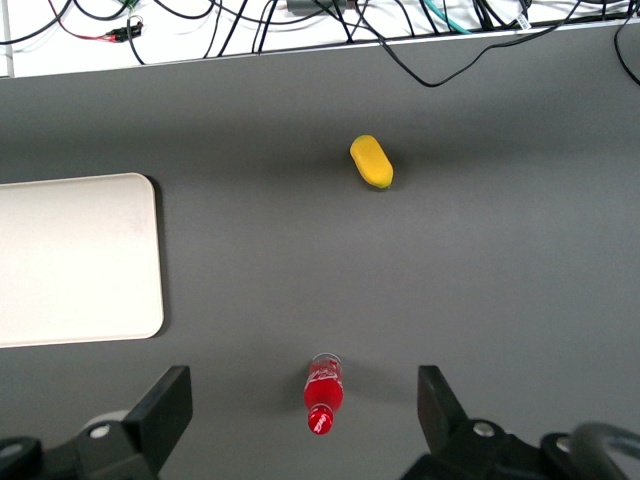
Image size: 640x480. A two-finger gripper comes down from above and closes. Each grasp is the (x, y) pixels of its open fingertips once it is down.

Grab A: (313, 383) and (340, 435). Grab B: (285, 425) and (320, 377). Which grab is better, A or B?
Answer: A

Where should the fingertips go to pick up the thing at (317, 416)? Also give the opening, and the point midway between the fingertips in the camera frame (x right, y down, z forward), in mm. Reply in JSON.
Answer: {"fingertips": [[300, 391], [340, 433]], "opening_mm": 69, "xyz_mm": [-5, 210, 467]}

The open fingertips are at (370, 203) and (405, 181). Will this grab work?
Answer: No

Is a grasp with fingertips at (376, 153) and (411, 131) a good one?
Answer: No

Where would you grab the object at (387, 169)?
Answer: [[352, 175], [388, 154]]

